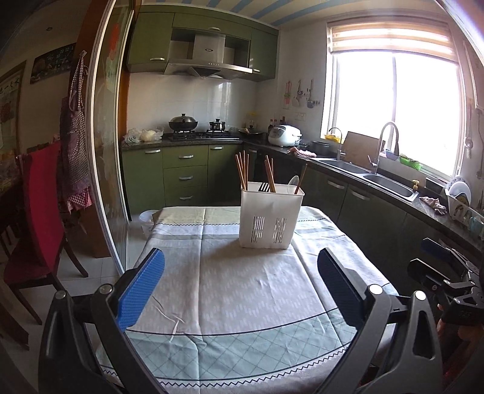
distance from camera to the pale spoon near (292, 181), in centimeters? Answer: ~44.8 centimeters
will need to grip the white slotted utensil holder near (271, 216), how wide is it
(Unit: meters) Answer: ~0.136 meters
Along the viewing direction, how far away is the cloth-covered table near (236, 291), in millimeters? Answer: ~341 millimeters
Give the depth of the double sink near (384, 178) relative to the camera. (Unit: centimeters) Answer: ~106.4 centimeters
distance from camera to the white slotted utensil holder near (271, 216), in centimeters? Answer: ~43.0 centimeters
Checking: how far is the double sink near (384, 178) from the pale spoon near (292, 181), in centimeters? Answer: ~111.9 centimeters
